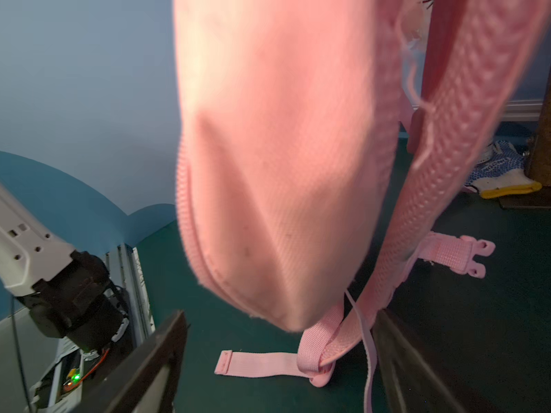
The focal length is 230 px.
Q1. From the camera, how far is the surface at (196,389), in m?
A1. 0.295 m

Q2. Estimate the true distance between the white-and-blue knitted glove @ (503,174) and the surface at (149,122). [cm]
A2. 72.2 cm

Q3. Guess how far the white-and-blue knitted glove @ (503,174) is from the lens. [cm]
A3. 40.4 cm

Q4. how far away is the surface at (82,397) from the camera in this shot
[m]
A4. 0.323 m

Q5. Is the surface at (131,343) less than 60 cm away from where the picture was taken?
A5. Yes

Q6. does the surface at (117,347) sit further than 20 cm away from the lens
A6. Yes

